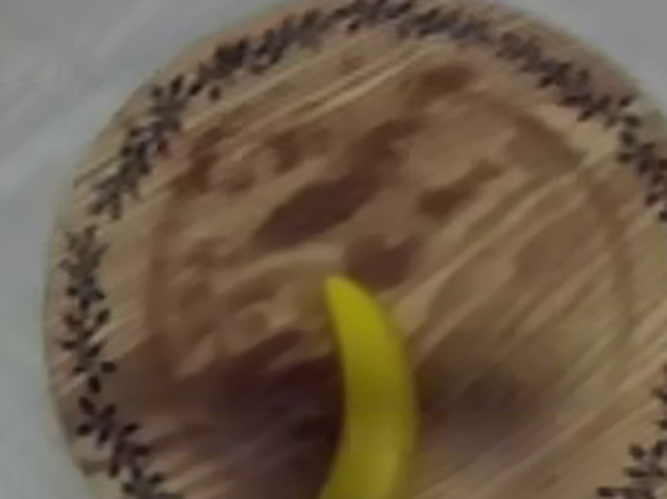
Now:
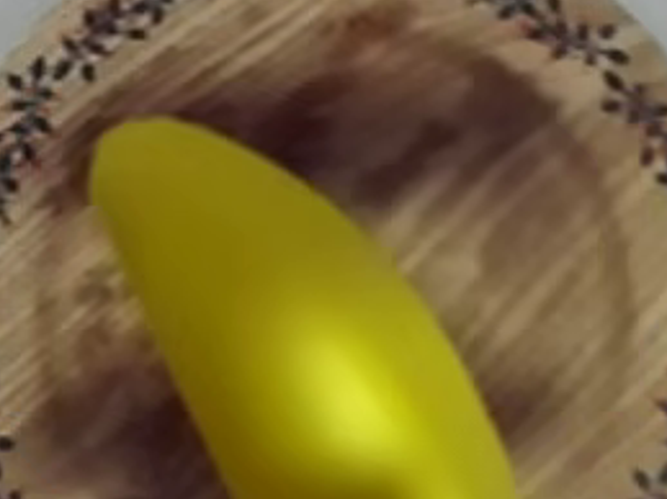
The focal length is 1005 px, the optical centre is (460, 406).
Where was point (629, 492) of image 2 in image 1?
[626, 462]
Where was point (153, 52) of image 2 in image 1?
[268, 85]
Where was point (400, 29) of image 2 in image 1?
[462, 88]
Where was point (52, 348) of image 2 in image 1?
[159, 298]
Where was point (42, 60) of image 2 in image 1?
[181, 79]
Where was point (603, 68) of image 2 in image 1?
[620, 129]
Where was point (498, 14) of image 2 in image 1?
[539, 82]
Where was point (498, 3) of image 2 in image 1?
[539, 75]
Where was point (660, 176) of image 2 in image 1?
[661, 214]
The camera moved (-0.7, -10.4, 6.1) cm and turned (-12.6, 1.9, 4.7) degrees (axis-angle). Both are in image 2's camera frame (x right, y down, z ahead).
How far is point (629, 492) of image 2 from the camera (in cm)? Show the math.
Same point in image 1: (626, 462)
Lens distortion: small
With the camera's turn undone = (626, 462) rotated by (12.6, -1.9, -4.7) degrees = (589, 227)
Parallax in y = 227 − 492 = -265 px
Pixels from centre = 227 − 406 = -179 px
Depth = (focal length × move down − pixels from centre × move ahead) ÷ parallax = (1005 × (-10.4) − (-179) × 6.1) ÷ (-265) = (-10452 − (-1091.9)) ÷ (-265) = -9360.1 ÷ (-265) = 35.3 cm
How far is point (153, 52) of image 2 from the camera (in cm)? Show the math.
Same point in image 1: (268, 85)
Lens distortion: too large to triangulate
Estimated depth ≈ 32.9 cm
